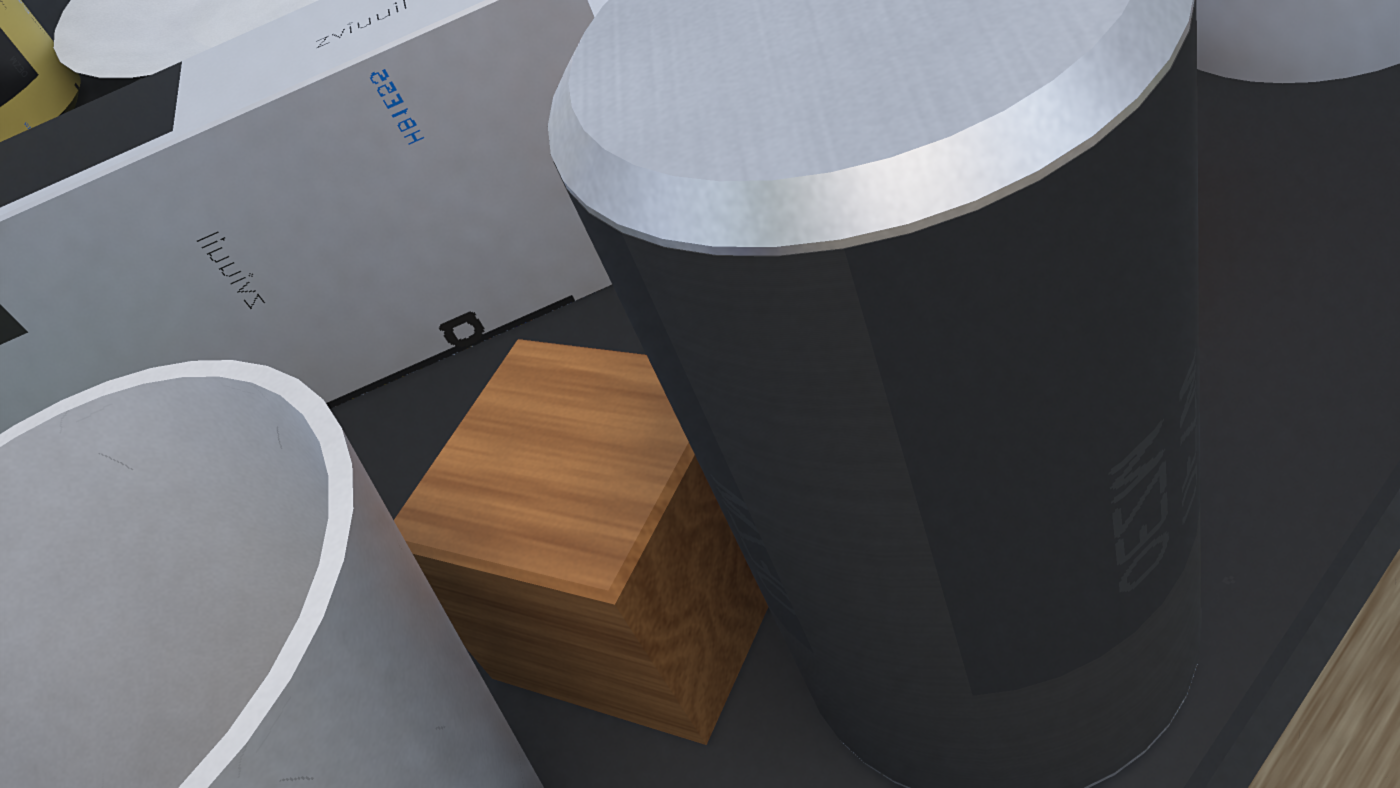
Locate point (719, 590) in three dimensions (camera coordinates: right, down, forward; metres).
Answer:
(0.003, 0.034, 0.198)

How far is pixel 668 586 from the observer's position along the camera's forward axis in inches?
7.21

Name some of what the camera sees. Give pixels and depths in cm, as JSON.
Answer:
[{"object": "block", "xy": [586, 543], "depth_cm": 17.8}]

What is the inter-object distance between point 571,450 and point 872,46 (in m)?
0.101

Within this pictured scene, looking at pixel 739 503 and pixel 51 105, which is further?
pixel 51 105

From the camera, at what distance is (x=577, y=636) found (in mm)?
187

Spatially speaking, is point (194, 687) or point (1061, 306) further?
point (194, 687)

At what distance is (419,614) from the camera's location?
5.66 inches

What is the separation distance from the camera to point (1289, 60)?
0.268 metres

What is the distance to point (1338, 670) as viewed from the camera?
3.202 feet

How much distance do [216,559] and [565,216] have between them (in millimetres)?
130

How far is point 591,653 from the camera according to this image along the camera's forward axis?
0.190 metres

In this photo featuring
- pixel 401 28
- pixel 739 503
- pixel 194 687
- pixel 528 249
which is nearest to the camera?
pixel 739 503

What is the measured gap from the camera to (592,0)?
0.334m

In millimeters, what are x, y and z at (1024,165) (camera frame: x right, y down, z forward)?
(27, -19, 96)

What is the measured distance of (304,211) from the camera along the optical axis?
0.262 m

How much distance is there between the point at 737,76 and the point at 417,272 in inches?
7.17

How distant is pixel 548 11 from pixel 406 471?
0.110 m
